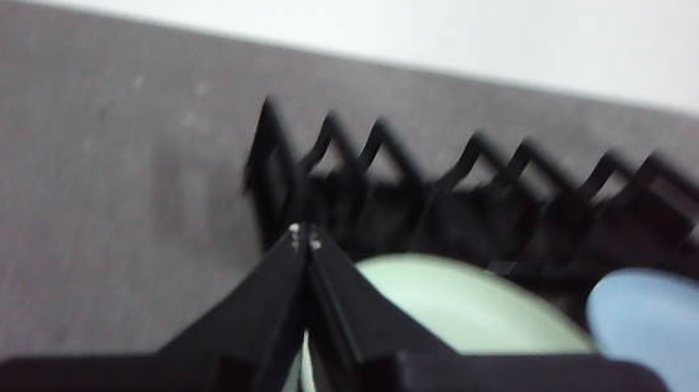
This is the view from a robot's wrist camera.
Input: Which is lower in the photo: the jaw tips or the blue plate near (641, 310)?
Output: The blue plate near (641, 310).
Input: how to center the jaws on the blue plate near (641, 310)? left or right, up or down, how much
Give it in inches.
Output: 10.0 inches to the right, 8.2 inches down.
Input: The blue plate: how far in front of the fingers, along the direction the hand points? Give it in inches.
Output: Approx. 9.6 inches.
